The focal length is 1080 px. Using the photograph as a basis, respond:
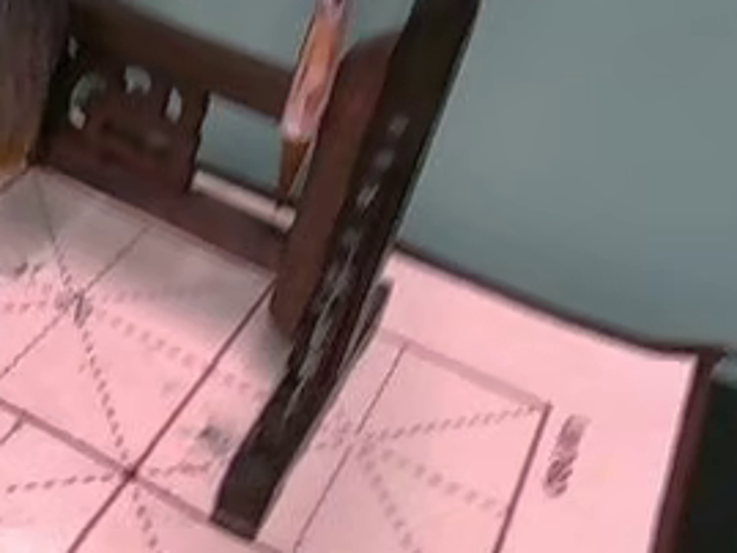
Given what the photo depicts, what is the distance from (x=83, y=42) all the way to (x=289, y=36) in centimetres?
11.8

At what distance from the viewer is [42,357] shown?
315 mm

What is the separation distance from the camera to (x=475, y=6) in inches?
9.53

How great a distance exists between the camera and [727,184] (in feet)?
1.22

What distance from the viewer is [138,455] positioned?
0.30m

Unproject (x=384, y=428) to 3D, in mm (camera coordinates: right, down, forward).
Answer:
(4, 46, 333)

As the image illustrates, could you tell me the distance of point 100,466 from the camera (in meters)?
0.29

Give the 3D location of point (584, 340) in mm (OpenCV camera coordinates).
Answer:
(73, 23, 390)

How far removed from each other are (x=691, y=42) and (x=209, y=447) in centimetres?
19.2

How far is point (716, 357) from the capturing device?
15.02 inches

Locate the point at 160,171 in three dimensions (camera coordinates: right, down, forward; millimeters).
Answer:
(-58, -29, 296)

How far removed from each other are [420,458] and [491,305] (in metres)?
0.08

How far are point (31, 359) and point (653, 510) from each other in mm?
191

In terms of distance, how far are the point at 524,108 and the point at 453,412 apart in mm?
107

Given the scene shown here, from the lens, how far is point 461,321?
382mm

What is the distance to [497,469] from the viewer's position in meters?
0.33

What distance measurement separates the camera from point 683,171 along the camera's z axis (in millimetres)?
375
